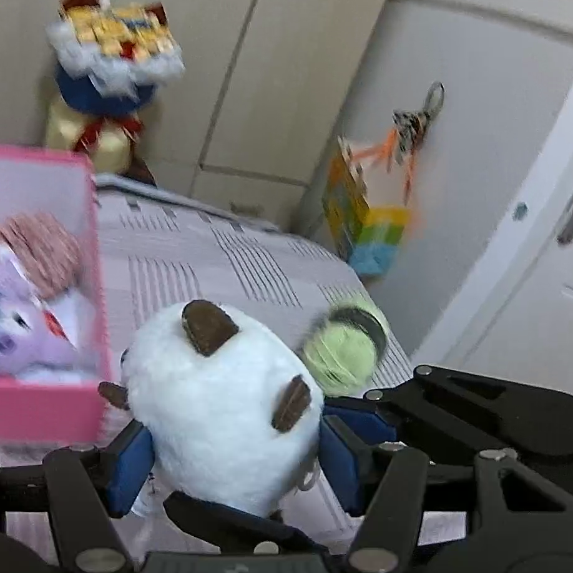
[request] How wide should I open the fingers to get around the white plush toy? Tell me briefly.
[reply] About 3.0 inches across.
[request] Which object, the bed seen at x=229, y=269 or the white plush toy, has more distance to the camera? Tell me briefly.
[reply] My answer is the bed.
